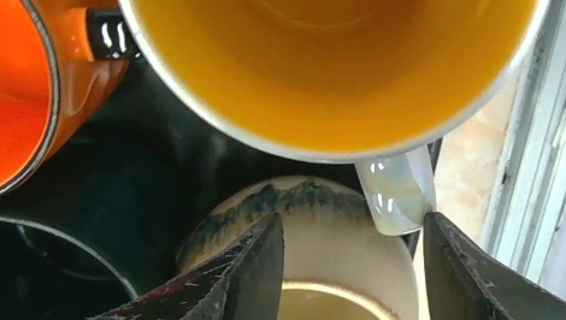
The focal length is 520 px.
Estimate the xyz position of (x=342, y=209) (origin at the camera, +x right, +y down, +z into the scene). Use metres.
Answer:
(0.023, 0.019, 0.197)

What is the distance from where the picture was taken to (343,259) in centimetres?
17.9

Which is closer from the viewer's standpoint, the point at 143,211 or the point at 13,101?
the point at 143,211

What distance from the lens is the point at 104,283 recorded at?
0.886ft

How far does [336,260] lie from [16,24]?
0.531ft

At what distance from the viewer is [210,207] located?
0.864 ft

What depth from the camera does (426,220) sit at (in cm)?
13.5

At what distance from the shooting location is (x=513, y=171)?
0.255 metres

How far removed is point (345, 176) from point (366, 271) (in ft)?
0.249

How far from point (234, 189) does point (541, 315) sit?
0.195m

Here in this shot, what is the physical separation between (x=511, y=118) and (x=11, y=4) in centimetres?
22.0

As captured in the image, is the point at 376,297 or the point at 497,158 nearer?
the point at 376,297

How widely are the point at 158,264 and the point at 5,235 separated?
0.290 feet

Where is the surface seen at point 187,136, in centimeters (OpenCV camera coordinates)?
(-4.3, -1.1, 24.9)

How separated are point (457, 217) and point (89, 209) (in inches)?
6.72

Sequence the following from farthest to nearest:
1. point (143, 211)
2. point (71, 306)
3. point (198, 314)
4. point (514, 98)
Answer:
point (71, 306), point (514, 98), point (143, 211), point (198, 314)

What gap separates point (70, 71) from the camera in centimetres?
15.5

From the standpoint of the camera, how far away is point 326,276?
0.173 m

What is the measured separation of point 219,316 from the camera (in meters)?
0.084

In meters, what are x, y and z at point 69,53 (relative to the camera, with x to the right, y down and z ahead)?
(-0.058, -0.029, 0.153)

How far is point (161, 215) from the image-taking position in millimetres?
221

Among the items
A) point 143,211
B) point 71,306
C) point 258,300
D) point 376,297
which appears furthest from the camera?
point 71,306

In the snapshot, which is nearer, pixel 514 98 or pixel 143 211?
pixel 143 211
